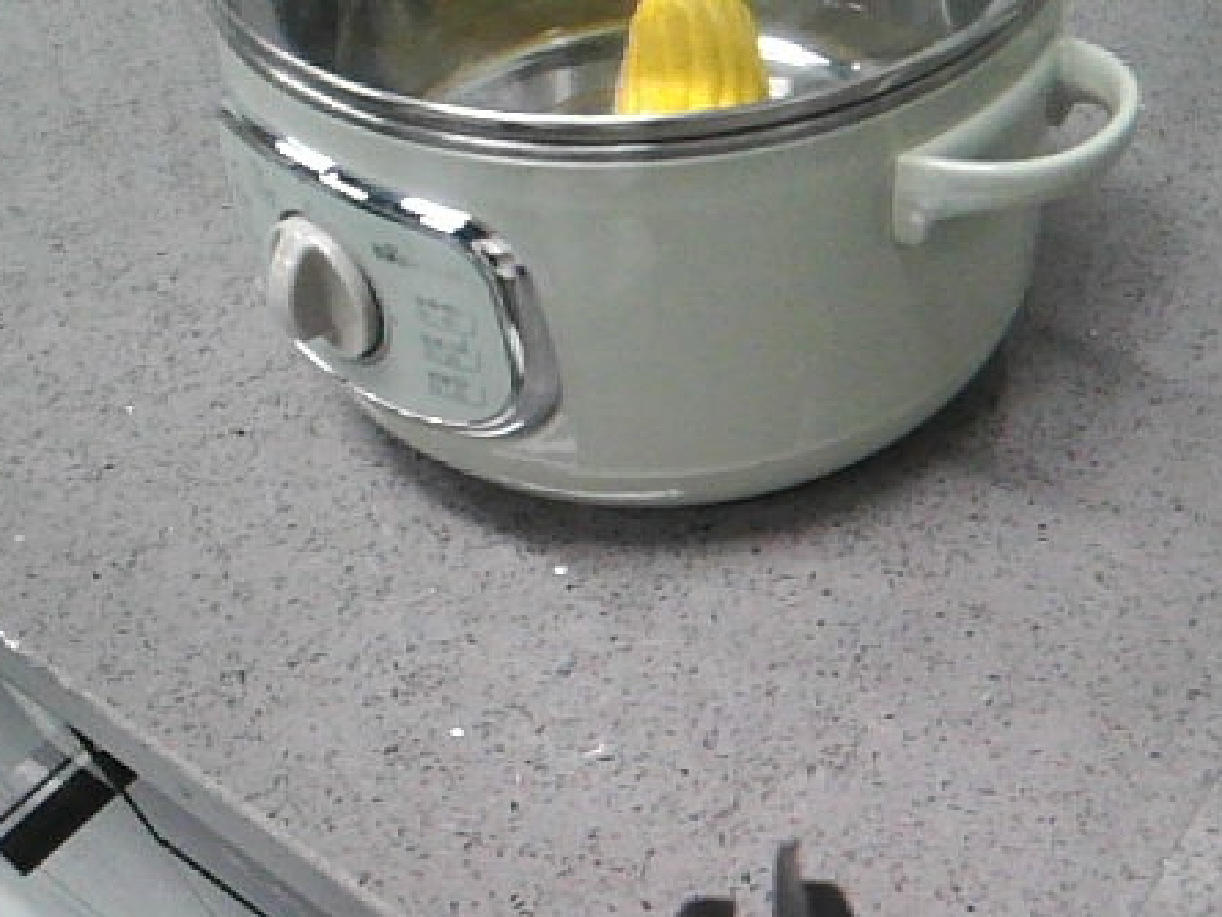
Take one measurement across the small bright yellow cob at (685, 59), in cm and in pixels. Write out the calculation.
True span ≈ 4.4 cm
Endpoints: (624, 59), (764, 59)
Apparent span = 764 − 624 = 140 px
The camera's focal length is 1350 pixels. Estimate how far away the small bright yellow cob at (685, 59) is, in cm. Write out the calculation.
Depth = focal length × true span ÷ apparent span = 1350 × 4.4 ÷ 140 = 42.4 cm
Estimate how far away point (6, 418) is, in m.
0.458
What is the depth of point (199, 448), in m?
0.447
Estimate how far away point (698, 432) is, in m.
0.369
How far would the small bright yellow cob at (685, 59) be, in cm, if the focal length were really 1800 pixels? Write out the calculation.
Depth = focal length × true span ÷ apparent span = 1800 × 4.4 ÷ 140 = 56.6 cm
